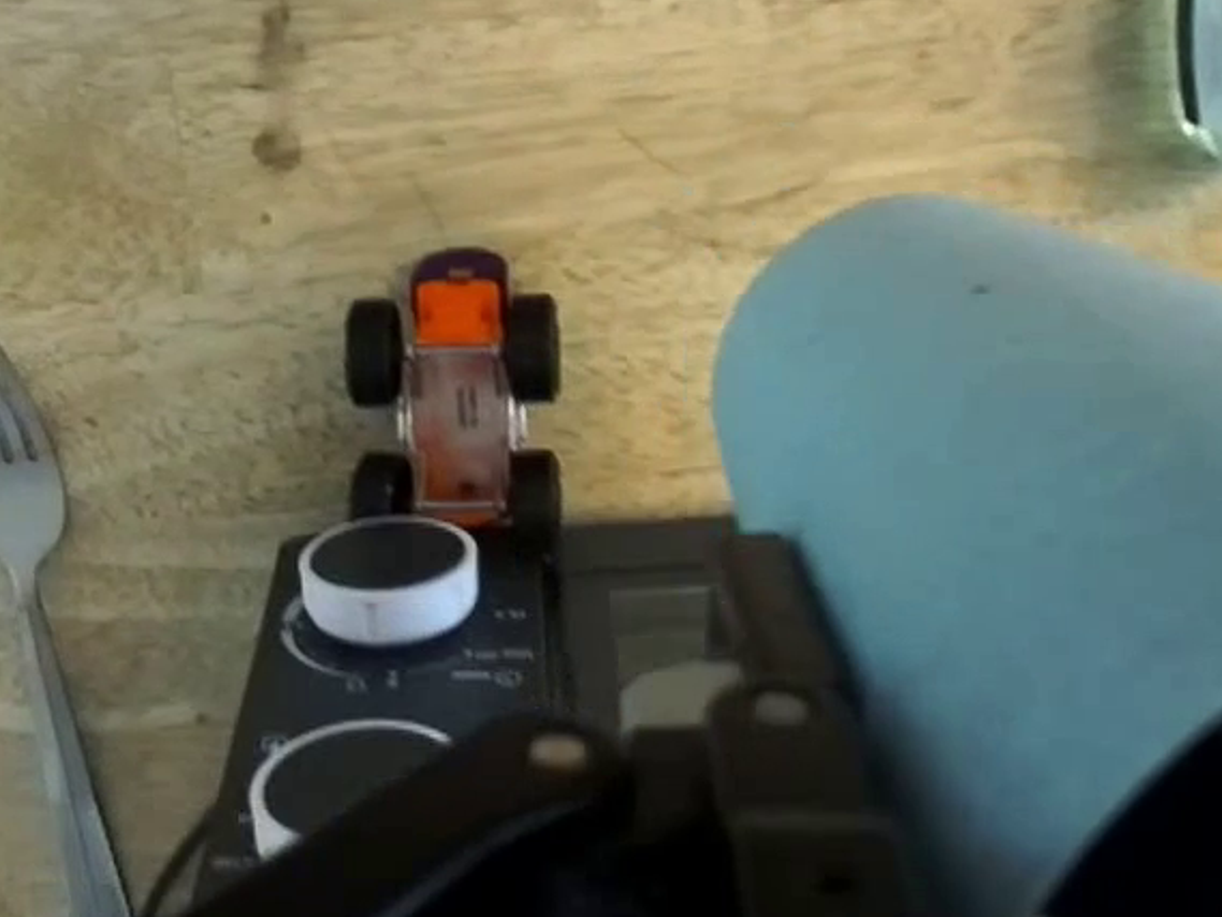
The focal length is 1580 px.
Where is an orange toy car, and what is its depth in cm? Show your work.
Pixel: (454, 359)
Edge pixels: (348, 389), (557, 389)
Apparent span = 557 - 348 = 209 px
Physical span ≈ 5.2 cm
Distance = focal length * physical span / apparent span = 1580 * 5.2 / 209 = 39.3 cm
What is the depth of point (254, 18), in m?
0.400
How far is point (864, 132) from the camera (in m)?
0.414
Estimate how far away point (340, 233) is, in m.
0.416
